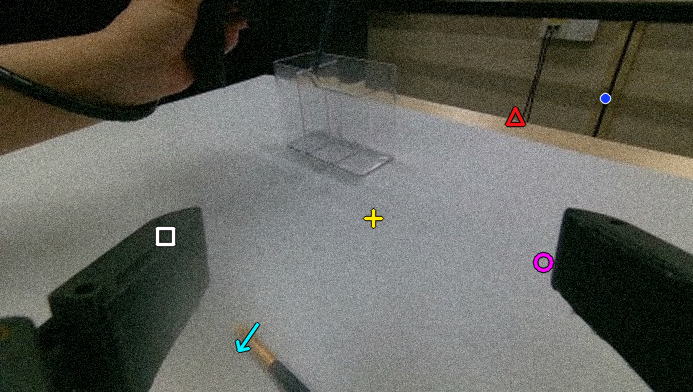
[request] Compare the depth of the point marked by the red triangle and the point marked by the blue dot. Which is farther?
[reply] point marked by the red triangle
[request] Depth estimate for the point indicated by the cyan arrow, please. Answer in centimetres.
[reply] 20.7
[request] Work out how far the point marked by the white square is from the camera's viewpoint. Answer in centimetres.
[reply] 7.0
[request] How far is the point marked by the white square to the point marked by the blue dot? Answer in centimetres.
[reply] 159.0
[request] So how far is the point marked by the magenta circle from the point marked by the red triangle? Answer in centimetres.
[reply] 142.3
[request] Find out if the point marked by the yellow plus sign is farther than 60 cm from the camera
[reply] no
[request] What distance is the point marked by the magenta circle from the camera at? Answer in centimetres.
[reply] 25.2
